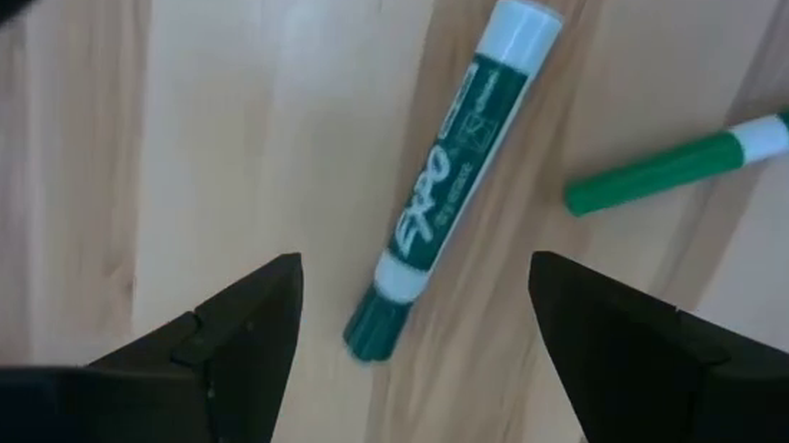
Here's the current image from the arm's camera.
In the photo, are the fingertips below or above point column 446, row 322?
Above
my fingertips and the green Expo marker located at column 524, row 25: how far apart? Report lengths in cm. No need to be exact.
~7 cm
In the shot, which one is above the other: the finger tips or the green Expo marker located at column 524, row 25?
The green Expo marker located at column 524, row 25
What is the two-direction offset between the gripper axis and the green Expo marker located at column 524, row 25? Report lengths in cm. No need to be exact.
Right: 3 cm, then up: 6 cm
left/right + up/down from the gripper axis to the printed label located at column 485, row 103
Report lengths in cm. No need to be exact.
Right: 2 cm, then up: 4 cm
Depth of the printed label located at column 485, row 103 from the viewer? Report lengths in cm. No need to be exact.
~12 cm
